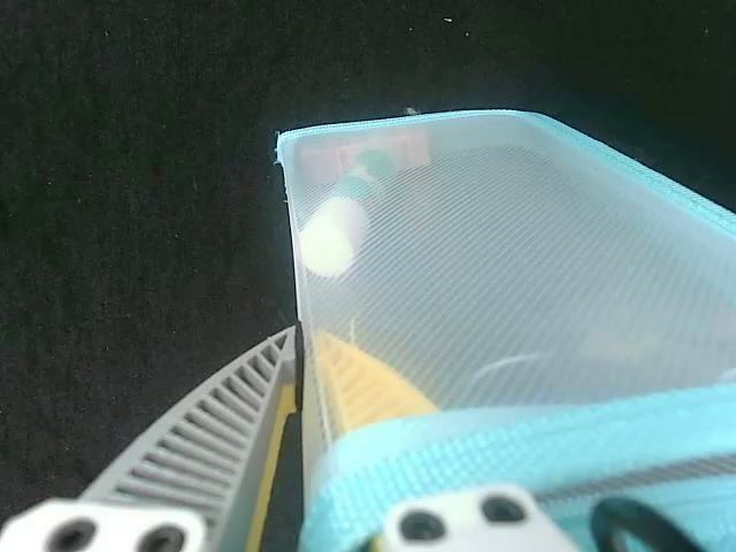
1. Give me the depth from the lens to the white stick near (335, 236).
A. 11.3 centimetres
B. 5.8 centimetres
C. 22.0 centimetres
C.
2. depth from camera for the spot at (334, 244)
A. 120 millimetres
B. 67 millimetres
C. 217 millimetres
C.
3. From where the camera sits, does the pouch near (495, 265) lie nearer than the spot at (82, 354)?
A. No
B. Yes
B.
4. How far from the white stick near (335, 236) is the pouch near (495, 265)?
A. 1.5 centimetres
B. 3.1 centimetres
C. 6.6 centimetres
C.
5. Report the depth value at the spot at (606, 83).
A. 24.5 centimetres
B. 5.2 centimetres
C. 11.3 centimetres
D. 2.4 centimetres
A.
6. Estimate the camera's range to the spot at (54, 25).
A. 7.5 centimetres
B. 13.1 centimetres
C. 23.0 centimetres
C.
